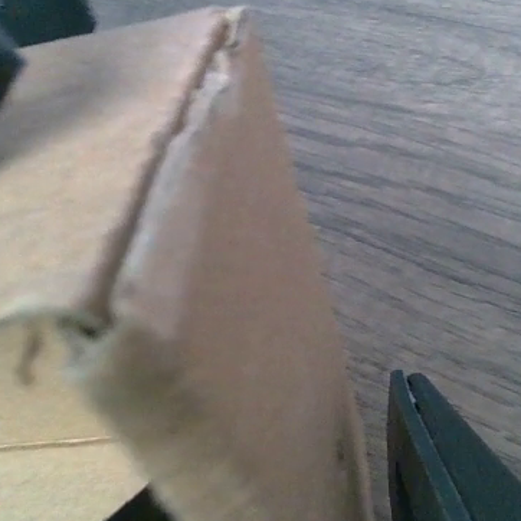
The sideways and vertical offset from the gripper's axis to the paper box @ (123, 228) is 0.6 in to the left and 2.1 in up.
From the viewpoint of this photo, the paper box @ (123, 228) is 1.6 in away.
